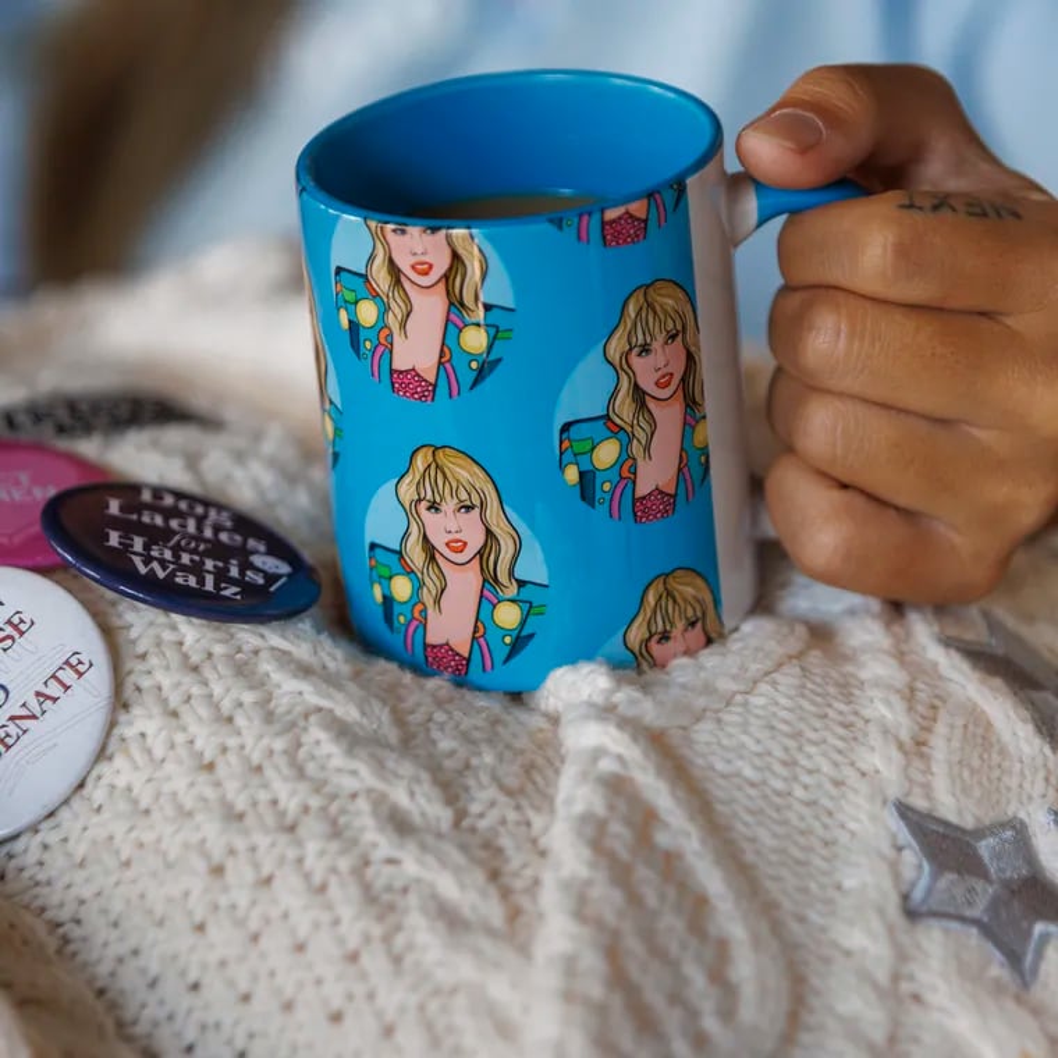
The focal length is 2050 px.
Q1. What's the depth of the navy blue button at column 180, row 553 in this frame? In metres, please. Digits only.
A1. 0.401

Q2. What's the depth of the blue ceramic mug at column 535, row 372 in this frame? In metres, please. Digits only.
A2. 0.367

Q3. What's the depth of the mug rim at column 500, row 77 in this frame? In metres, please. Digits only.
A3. 0.415

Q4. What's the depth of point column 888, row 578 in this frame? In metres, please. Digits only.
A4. 0.417

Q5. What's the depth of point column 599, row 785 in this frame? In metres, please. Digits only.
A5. 0.355

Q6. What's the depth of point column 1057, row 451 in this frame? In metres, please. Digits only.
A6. 0.420

